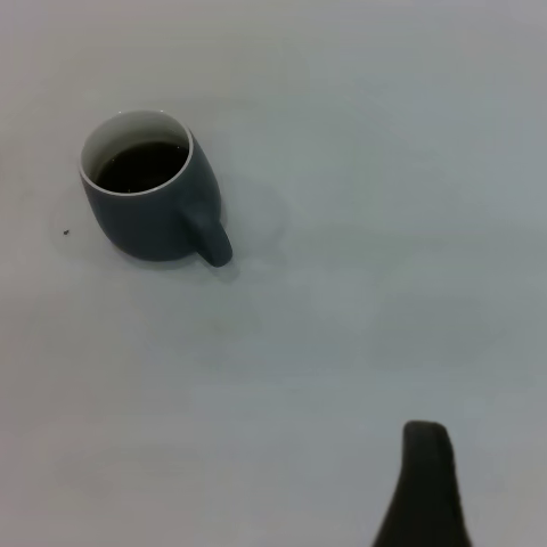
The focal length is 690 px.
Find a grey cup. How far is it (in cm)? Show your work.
Position in the image: (152, 201)
Opposite edges: (135, 112), (166, 260)
Size in the image = sqrt((166 - 135)^2 + (260 - 112)^2) = 151 px
Real size ≈ 11.4 cm
Depth = focal length * real size / size in the image = 690 * 11.4 / 151 = 52.1 cm
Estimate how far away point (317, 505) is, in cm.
45.5
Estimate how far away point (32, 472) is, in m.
0.463
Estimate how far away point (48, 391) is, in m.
0.492
